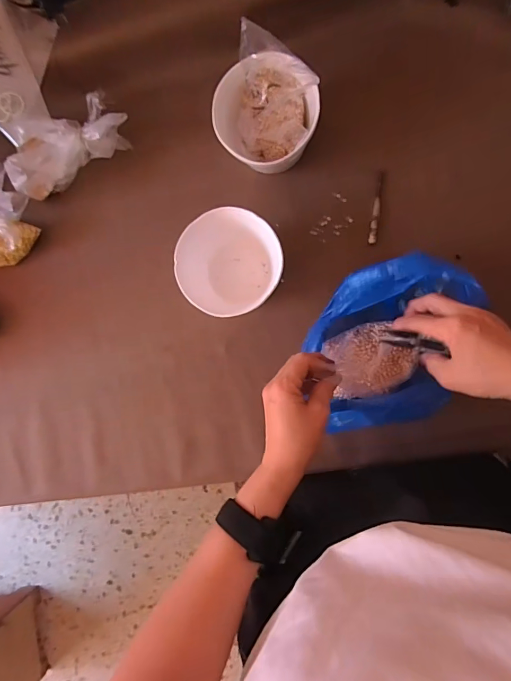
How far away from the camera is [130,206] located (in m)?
0.575

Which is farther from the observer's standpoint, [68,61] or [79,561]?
[79,561]

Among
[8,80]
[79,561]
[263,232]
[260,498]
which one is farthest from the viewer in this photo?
[79,561]

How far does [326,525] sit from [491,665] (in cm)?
35.9

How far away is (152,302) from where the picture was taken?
1.837 ft

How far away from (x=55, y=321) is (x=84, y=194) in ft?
0.617

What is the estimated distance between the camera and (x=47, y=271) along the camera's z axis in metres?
0.591

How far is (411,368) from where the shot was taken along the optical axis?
44.2 cm

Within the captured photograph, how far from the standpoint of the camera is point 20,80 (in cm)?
52.5

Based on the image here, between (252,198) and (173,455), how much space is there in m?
0.368

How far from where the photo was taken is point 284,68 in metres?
0.446

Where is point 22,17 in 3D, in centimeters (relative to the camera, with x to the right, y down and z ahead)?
(-30.0, -41.6, 52.1)

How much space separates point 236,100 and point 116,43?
0.175m

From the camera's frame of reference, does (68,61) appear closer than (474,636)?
No

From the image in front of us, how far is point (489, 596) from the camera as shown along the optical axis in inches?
7.98

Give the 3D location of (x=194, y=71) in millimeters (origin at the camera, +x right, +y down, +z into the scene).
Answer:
(-79, -345, 519)

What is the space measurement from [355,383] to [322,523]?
0.191 metres

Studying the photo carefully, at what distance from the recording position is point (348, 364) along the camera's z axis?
470 mm

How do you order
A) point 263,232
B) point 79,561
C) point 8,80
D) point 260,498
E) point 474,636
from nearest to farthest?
point 474,636, point 260,498, point 263,232, point 8,80, point 79,561

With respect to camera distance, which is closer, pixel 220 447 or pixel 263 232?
pixel 263 232

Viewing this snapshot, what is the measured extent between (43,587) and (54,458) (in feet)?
3.440

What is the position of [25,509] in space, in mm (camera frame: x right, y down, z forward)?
(-769, 564, 1352)

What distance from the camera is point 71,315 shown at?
58.0 centimetres
